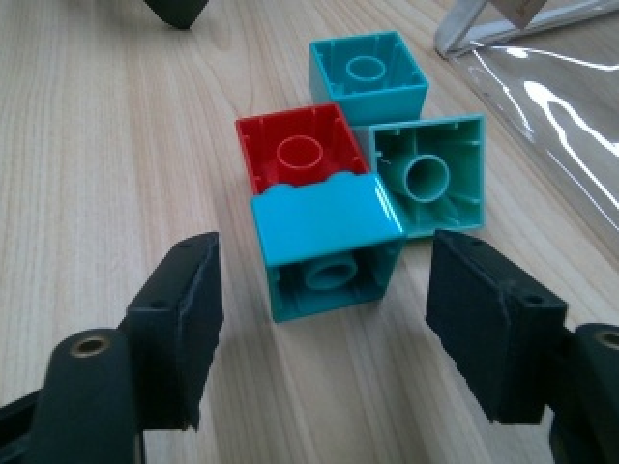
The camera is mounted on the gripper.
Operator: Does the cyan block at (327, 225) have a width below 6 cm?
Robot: yes
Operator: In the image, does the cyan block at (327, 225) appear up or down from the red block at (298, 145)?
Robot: down
